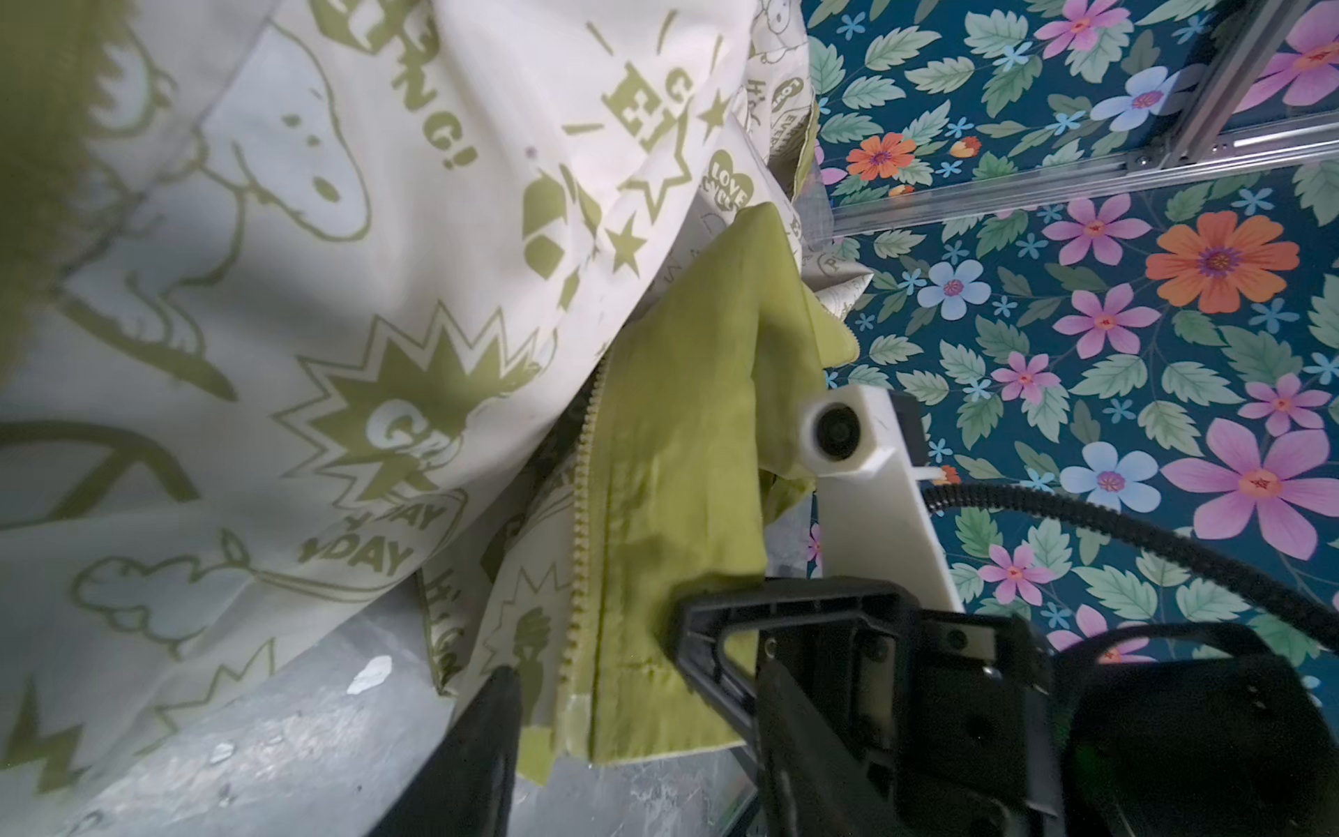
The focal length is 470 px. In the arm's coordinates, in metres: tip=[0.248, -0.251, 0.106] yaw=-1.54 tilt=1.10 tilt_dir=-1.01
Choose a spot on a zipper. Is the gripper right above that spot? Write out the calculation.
Zipper: at (580, 552)
Spot straight below the gripper: (366, 601)
Gap right in the picture: about 0.022 m
Gap up in the picture: about 0.018 m
Picture right, in the arm's axes = (cos(yaw), sin(yaw)) = (cos(-1.54), sin(-1.54)) = (0.031, -1.000)
Picture up, in the arm's axes = (-sin(yaw), cos(yaw)) = (1.000, 0.031)
Move = gap right * picture right + gap up * picture up = 0.022 * (0.031, -1.000) + 0.018 * (1.000, 0.031) = (0.019, -0.021) m
New position = tip + move = (0.248, -0.251) + (0.019, -0.021) = (0.267, -0.272) m
Distance to move = sqrt(0.019^2 + (-0.021)^2) = 0.028 m
Lined up (within 0.02 m)? 0.028 >= 0.02, so no
